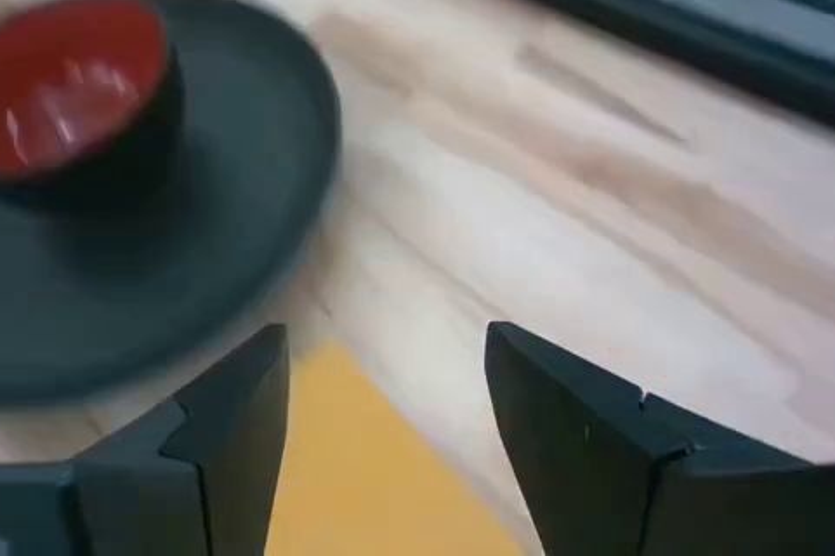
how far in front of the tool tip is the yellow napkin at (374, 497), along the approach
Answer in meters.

0.056

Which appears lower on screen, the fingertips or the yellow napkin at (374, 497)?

the yellow napkin at (374, 497)

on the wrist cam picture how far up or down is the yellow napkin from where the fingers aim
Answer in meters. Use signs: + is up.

-0.094

